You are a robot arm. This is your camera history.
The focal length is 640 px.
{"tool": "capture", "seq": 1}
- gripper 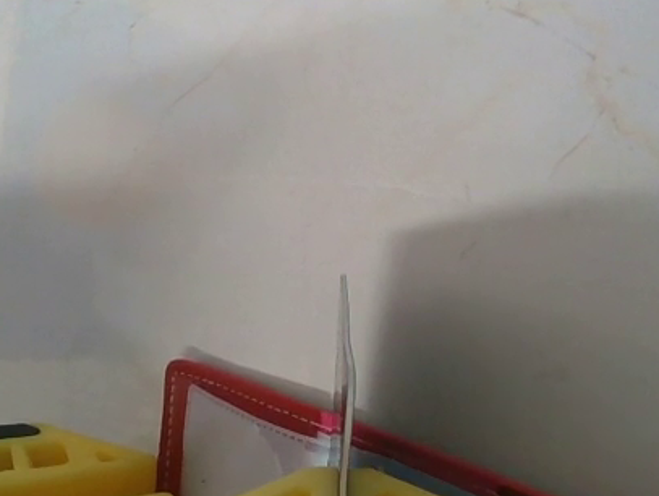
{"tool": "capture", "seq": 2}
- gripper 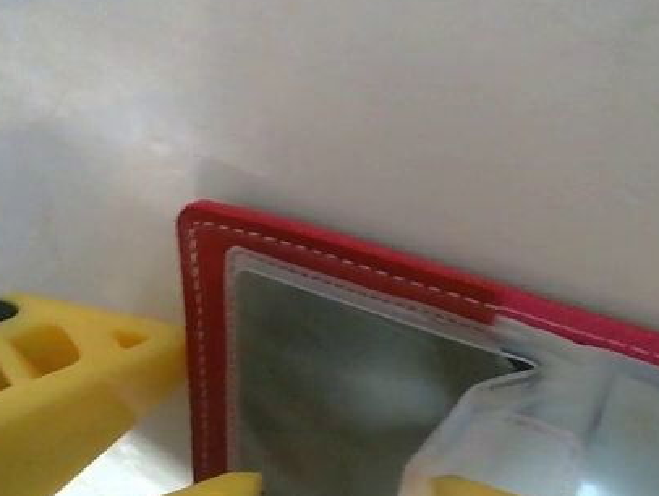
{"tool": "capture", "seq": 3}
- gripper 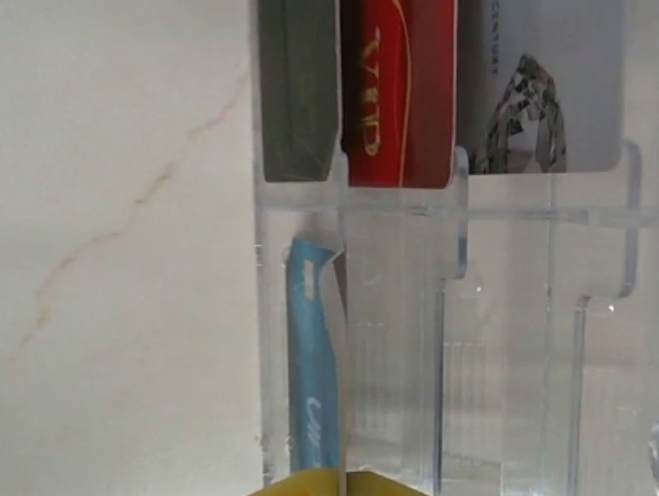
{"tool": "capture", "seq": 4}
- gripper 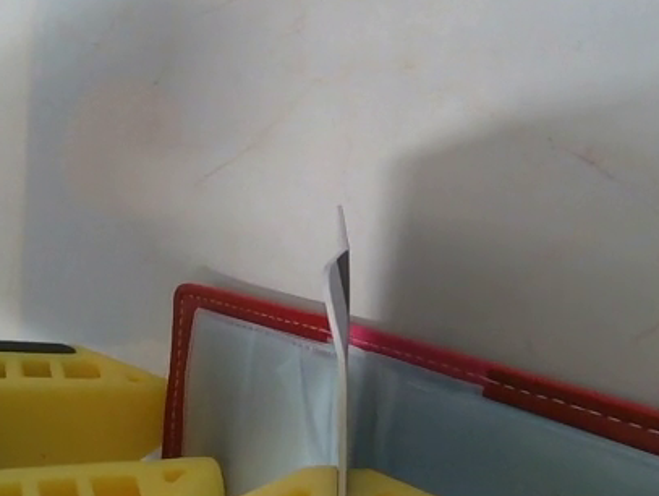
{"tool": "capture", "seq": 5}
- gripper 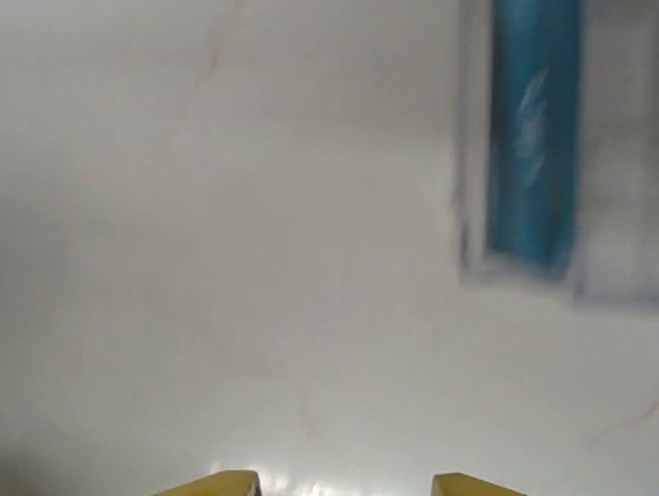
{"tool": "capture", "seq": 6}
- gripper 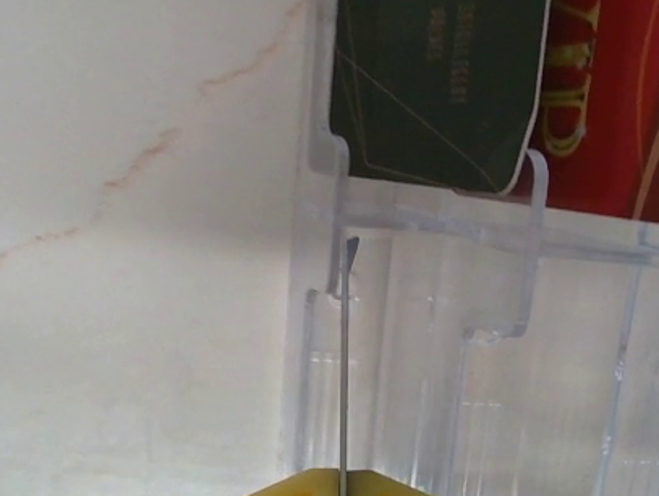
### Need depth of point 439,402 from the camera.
0.14 meters

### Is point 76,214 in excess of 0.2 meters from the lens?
nope

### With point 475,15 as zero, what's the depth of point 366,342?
0.05 meters

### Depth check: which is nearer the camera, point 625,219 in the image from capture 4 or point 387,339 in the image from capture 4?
point 625,219 in the image from capture 4

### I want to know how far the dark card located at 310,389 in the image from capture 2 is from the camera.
0.12 meters

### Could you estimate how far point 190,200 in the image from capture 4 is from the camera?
0.19 meters

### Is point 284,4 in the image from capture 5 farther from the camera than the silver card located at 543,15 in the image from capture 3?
yep

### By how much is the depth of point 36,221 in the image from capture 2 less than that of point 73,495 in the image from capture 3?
0.07 meters

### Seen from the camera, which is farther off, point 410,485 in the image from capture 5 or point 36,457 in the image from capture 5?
point 36,457 in the image from capture 5

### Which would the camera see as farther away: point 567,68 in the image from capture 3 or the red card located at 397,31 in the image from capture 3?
the red card located at 397,31 in the image from capture 3

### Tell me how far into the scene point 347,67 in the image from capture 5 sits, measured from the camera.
0.19 meters

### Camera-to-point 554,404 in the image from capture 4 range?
0.10 meters

